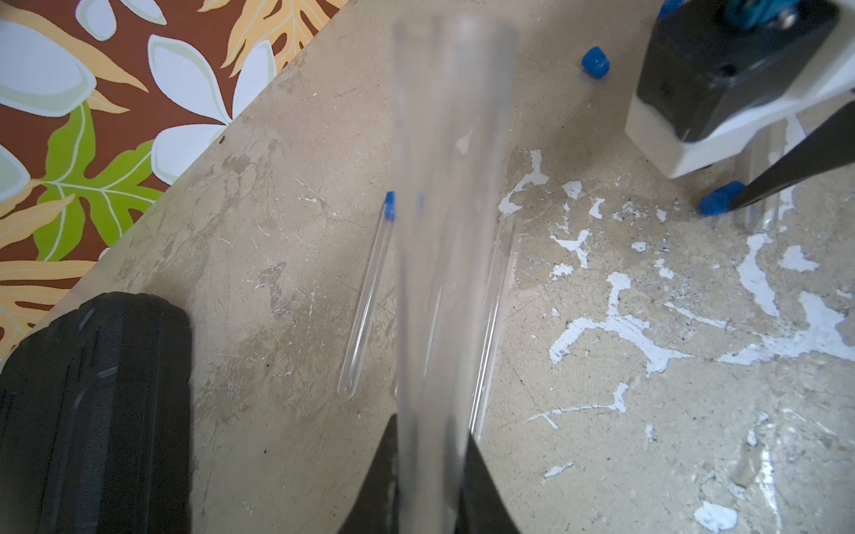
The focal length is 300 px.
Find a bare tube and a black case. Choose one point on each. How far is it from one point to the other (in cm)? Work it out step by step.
Bare tube: at (354, 357), depth ≈ 23.4 cm
Black case: at (93, 379), depth ≈ 21.5 cm
Gap across the image ≈ 18.3 cm
Depth gap = 23.4 − 21.5 = 1.9 cm
Straight-line distance = √(gap across the image² + depth gap²) = √(18.3² + 1.9²) = 18.4 cm
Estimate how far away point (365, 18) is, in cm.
40.7
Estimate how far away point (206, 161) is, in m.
0.397
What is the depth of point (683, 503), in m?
0.152
